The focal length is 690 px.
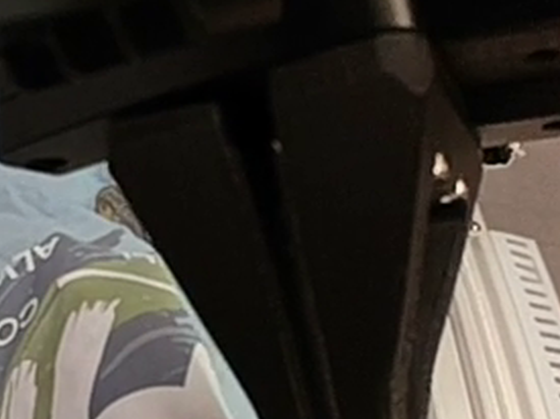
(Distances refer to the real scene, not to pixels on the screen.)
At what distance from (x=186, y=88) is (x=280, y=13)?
1.6 cm

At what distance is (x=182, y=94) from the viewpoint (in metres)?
0.091

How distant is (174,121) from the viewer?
0.090 m

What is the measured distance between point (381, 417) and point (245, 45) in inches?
2.09

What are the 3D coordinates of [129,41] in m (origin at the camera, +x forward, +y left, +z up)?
(0.090, 0.020, 0.023)

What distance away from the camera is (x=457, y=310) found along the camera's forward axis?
0.379 meters

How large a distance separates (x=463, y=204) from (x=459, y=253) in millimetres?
11

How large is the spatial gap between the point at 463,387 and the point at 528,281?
110 millimetres

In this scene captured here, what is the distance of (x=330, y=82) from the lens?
8.3 cm

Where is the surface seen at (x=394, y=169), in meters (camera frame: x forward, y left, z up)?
(0.083, -0.014, 0.005)

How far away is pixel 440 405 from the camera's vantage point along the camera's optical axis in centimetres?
32.4

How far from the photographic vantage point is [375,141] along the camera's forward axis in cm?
8.3

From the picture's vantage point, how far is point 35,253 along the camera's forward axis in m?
0.311

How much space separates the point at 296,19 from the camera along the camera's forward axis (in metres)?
0.084

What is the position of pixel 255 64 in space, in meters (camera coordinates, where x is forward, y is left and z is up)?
(0.086, 0.003, 0.019)

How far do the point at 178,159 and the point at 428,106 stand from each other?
0.110 feet

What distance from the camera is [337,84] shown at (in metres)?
0.083

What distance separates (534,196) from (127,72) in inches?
17.81
